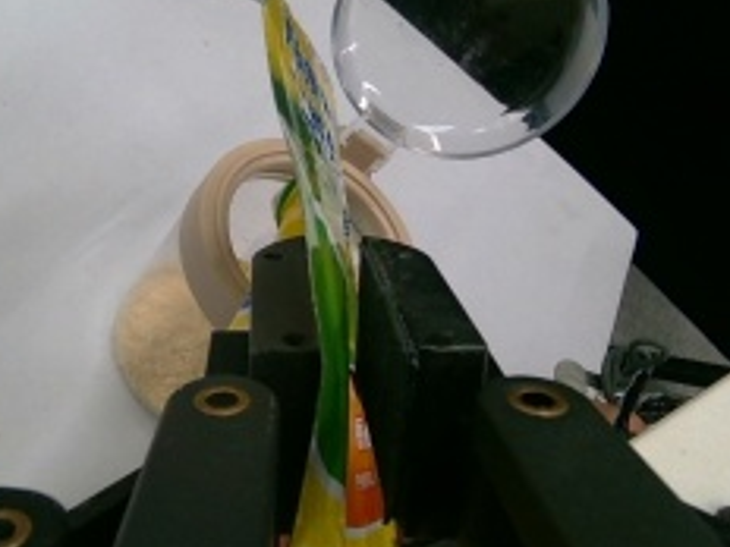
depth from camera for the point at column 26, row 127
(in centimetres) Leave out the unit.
27.7
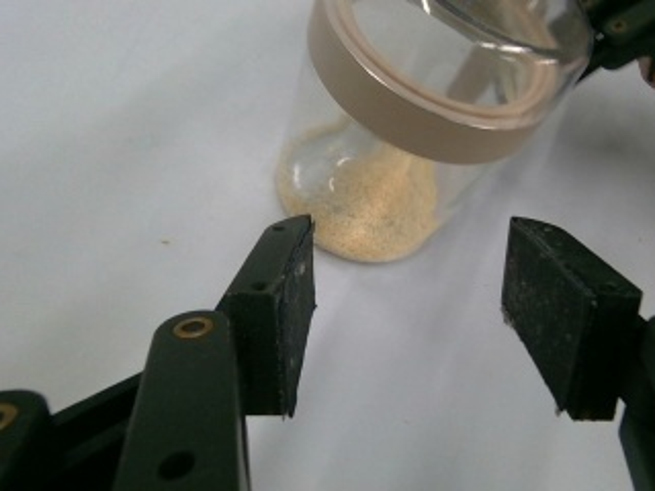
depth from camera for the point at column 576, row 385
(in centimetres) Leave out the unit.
7.4
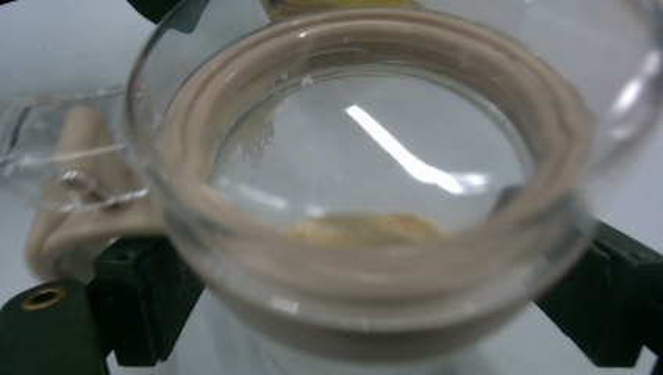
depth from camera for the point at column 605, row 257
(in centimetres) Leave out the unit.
6.6
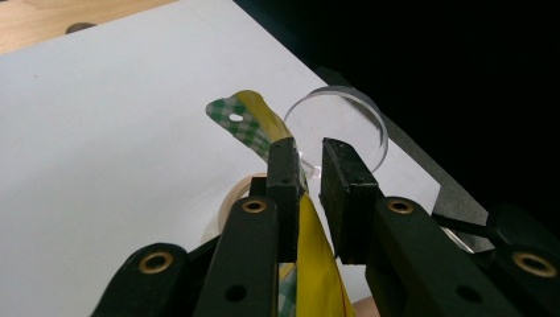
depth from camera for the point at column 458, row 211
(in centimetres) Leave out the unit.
150.1
